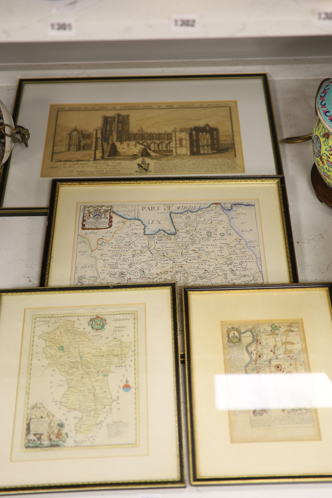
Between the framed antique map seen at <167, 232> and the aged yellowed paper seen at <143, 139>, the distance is 7.6 inches.
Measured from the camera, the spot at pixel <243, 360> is 30.5 inches away.
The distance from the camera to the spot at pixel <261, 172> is 35.3 inches.
